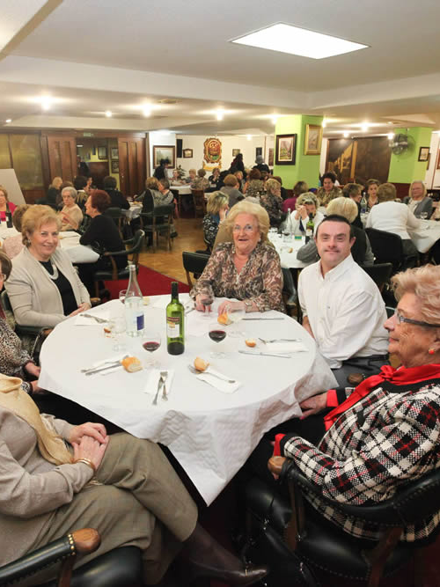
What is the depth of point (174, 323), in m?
1.927
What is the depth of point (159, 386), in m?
1.651
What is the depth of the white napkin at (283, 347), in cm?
193.1
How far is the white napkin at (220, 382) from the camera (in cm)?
162.2
